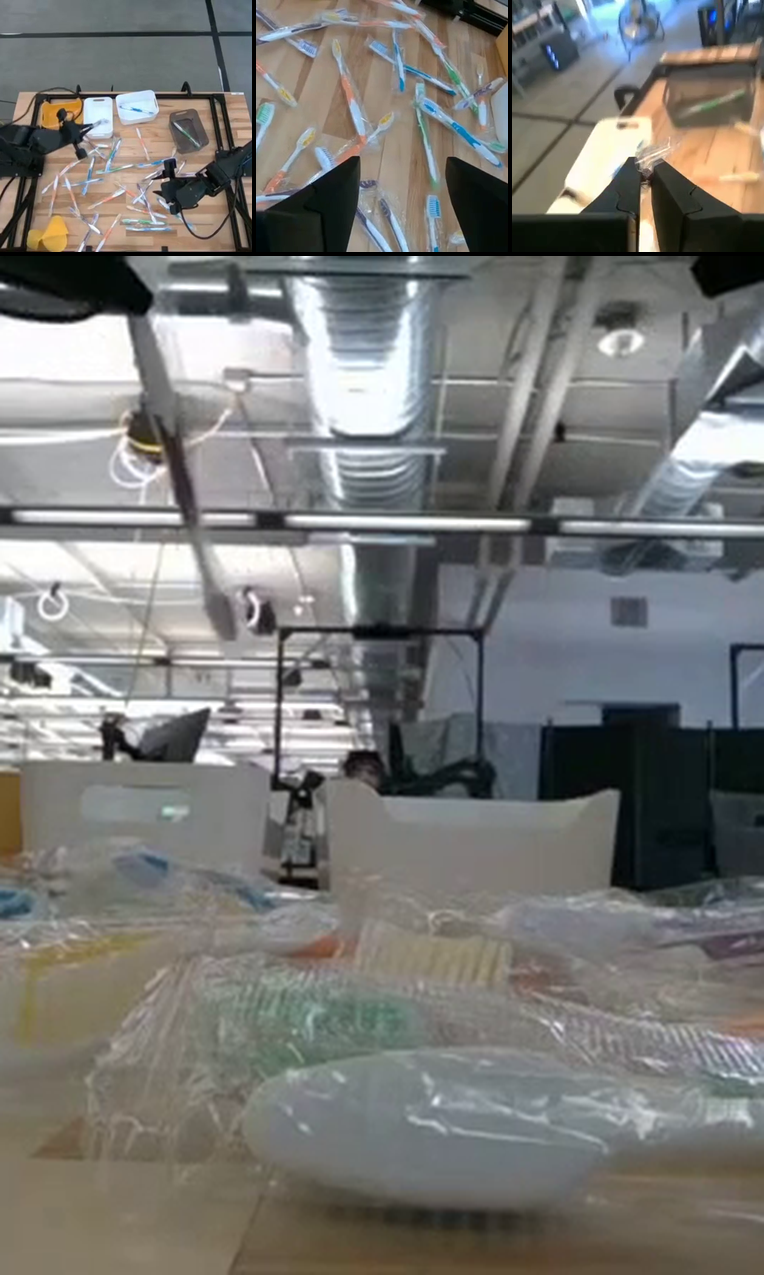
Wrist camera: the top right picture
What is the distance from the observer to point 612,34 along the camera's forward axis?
417.7 cm

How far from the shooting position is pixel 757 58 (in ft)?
2.238

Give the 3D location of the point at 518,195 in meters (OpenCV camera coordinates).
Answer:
(-0.984, 0.574, 1.804)

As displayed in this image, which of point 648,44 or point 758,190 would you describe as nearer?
point 758,190

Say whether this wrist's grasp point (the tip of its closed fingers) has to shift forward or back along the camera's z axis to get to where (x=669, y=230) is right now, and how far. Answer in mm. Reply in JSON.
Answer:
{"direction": "back", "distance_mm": 39}

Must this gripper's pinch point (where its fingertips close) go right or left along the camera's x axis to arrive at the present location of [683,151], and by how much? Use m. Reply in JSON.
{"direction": "right", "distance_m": 0.096}

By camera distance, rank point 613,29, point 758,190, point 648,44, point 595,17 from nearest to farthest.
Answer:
point 758,190
point 648,44
point 613,29
point 595,17

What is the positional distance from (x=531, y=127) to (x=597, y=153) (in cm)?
236.3

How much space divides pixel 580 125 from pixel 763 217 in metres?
2.363

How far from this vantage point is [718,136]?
0.518m

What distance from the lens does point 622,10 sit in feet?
10.752

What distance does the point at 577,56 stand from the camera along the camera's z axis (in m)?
3.783

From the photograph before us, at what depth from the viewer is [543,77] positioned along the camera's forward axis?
364.0cm

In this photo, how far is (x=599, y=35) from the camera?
433.8 centimetres

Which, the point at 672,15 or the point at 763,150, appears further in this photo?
the point at 672,15

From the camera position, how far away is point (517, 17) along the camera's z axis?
11.048ft

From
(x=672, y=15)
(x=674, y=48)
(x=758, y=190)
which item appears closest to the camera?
(x=758, y=190)

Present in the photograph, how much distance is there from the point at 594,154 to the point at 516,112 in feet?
9.625

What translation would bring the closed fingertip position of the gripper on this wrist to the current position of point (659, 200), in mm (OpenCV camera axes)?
(3, 6, -29)

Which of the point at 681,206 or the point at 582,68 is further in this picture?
the point at 582,68

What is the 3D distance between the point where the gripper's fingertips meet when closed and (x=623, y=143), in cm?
45.2

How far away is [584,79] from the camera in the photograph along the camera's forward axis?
10.279 ft

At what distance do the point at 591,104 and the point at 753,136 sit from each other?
2.226m

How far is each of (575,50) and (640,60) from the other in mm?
1306

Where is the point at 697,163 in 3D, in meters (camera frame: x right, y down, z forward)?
(0.123, 0.078, 0.478)

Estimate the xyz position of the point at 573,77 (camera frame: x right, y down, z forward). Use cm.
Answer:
(-95.1, -70.1, 328.2)

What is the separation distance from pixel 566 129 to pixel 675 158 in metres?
2.002
